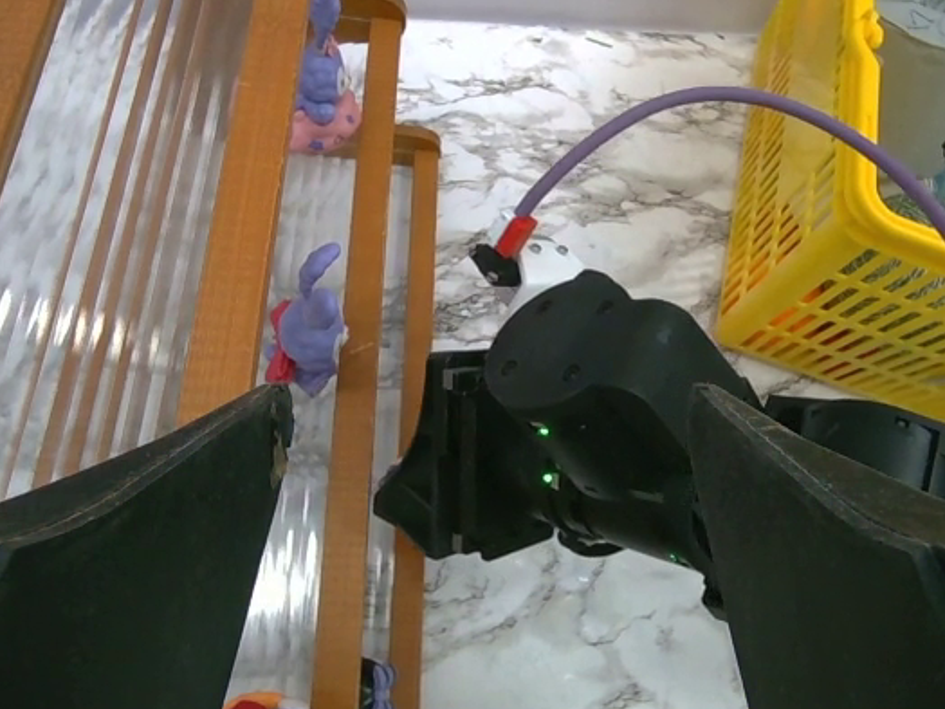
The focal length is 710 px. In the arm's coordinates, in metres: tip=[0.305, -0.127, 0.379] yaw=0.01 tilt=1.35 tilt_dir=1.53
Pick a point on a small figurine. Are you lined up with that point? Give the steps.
Small figurine: pixel (305, 322)
Spot straight below the gripper: (379, 579)
Error right in the image: about -0.051 m
Error up in the image: about 0.084 m
Image right, in the arm's axes = (cos(yaw), sin(yaw)) = (cos(0.01), sin(0.01)) = (1.000, 0.010)
Image up, in the arm's axes = (-sin(yaw), cos(yaw)) = (-0.010, 1.000)
Move = error right * image right + error up * image up = -0.051 * (1.000, 0.010) + 0.084 * (-0.010, 1.000) = (-0.052, 0.083) m
New position = tip + move = (0.305, -0.127) + (-0.052, 0.083) = (0.253, -0.044) m
Distance to move = sqrt((-0.052)^2 + 0.083^2) = 0.098 m
Lined up (within 0.02 m)? 0.098 >= 0.02, so no
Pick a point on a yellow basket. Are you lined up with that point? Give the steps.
Yellow basket: pixel (846, 293)
Spot straight below the gripper: (379, 579)
Error right in the image: about 0.284 m
Error up in the image: about 0.171 m
Image right, in the arm's axes = (cos(yaw), sin(yaw)) = (cos(0.01), sin(0.01)) = (1.000, 0.010)
Image up, in the arm's axes = (-sin(yaw), cos(yaw)) = (-0.010, 1.000)
Move = error right * image right + error up * image up = 0.284 * (1.000, 0.010) + 0.171 * (-0.010, 1.000) = (0.282, 0.174) m
New position = tip + move = (0.305, -0.127) + (0.282, 0.174) = (0.587, 0.047) m
Distance to move = sqrt(0.282^2 + 0.174^2) = 0.331 m
Lined up (within 0.02 m)? 0.331 >= 0.02, so no
